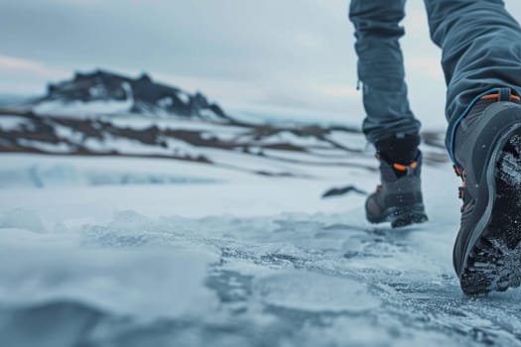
What's the z-distance of the hiking boot at (503, 191) from the camera? No need to be exact.
Answer: Approximately 69 centimetres.
